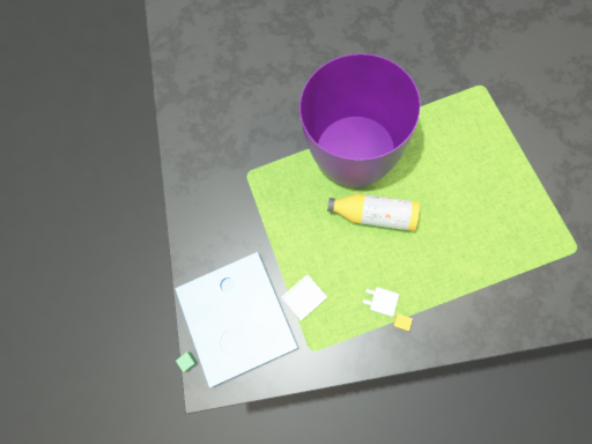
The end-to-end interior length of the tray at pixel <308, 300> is 0.07 meters.
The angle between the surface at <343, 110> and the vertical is 14°.
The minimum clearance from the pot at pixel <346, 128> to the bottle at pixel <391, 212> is 0.02 meters.
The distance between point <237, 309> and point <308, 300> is 0.14 meters.
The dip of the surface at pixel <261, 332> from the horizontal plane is 0°.
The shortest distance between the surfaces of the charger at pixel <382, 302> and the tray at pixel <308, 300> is 0.07 meters.
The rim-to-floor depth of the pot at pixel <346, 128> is 0.19 meters.
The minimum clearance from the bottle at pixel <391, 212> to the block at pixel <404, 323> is 0.17 meters.
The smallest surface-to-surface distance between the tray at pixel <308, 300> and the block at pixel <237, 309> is 0.01 meters.
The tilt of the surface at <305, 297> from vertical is 90°.
